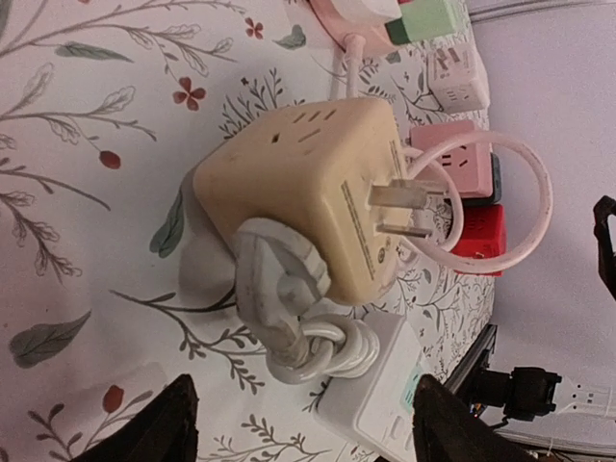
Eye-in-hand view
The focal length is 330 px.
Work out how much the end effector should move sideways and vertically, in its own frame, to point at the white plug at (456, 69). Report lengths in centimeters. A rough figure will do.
right by 15, up by 11

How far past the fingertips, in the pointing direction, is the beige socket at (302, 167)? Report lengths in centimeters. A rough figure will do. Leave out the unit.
2

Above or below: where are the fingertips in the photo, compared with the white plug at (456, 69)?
Below

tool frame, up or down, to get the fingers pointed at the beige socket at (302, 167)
up

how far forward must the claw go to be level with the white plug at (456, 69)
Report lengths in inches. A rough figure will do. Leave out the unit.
10

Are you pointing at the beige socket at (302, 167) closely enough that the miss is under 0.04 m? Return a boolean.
False

